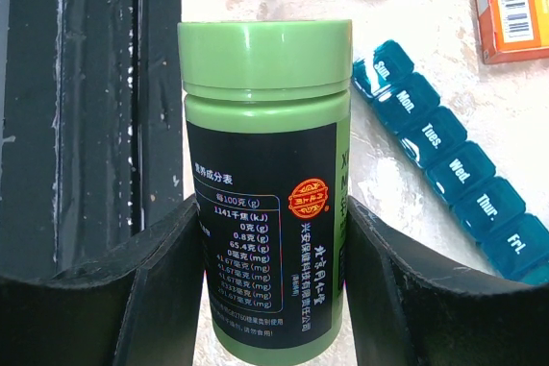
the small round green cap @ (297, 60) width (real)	0.018 m.
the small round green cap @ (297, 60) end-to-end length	0.045 m.
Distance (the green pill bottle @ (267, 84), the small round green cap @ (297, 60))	0.009 m.
